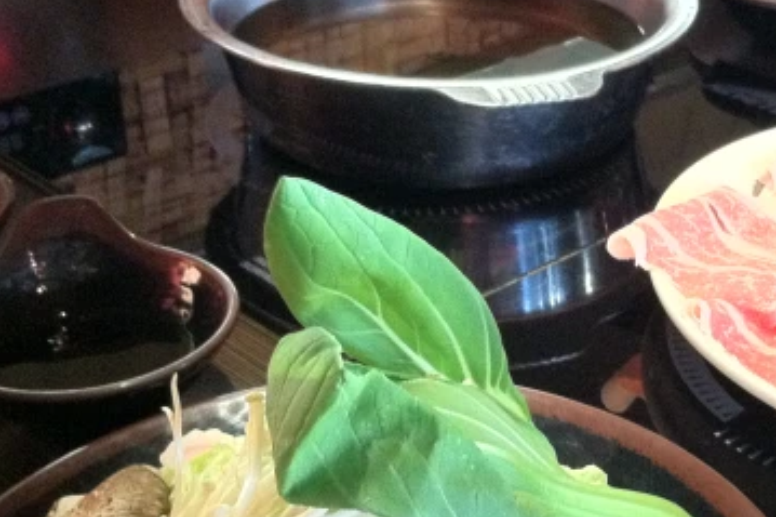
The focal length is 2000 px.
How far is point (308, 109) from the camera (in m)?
0.799
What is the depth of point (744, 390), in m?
0.723
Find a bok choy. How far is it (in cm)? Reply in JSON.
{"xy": [435, 405], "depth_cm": 53.6}
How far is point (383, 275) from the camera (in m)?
0.547
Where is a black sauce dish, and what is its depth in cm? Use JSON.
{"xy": [78, 316], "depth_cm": 70.5}
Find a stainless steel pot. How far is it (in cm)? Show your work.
Location: (439, 104)
Endpoints: (193, 27), (664, 48)
Size in pixels = sqrt((664 - 193)^2 + (48 - 27)^2) = 471 px
True size ≈ 19.4 cm
Depth = focal length * true size / size in pixels = 2000 * 19.4 / 471 = 82.4 cm
